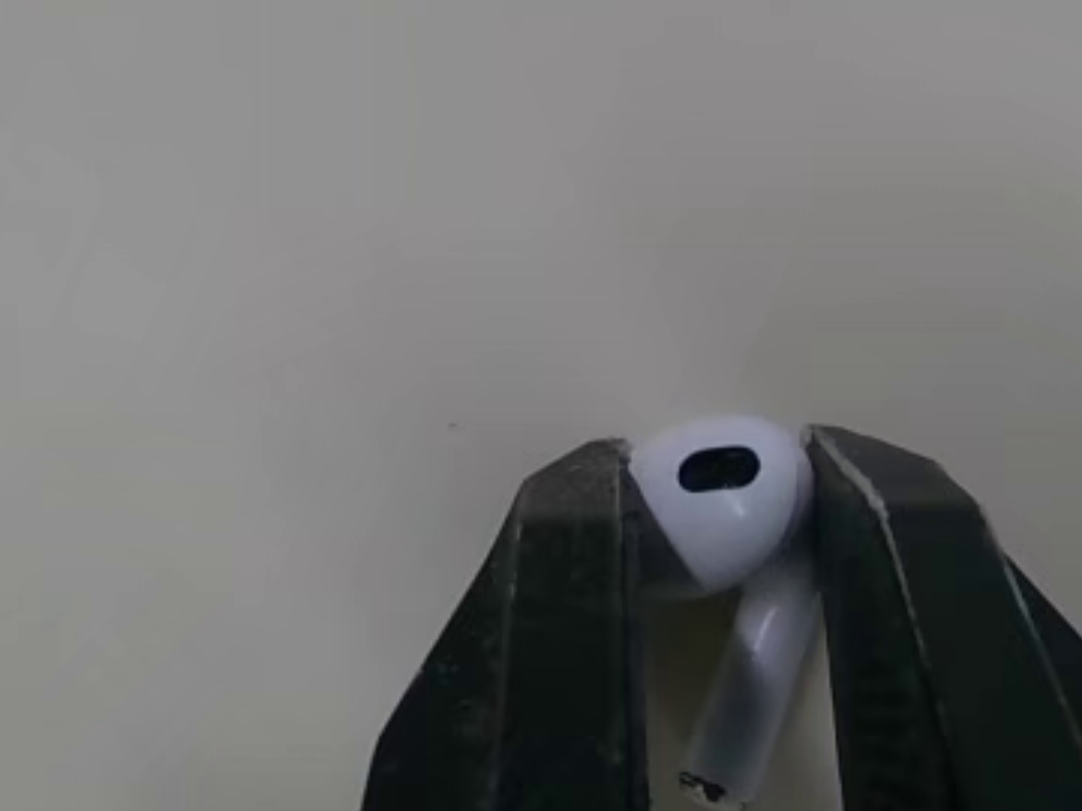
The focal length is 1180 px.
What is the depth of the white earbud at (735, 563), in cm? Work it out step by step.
Physical size ≈ 2.9 cm
Edges: (713, 418), (767, 765)
Apparent size = sqrt((767 - 713)^2 + (765 - 418)^2) = 351 px
Distance from the camera = focal length * physical size / apparent size = 1180 * 2.9 / 351 = 9.7 cm
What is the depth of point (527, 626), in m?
0.069
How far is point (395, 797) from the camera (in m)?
0.063
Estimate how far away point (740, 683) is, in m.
0.095
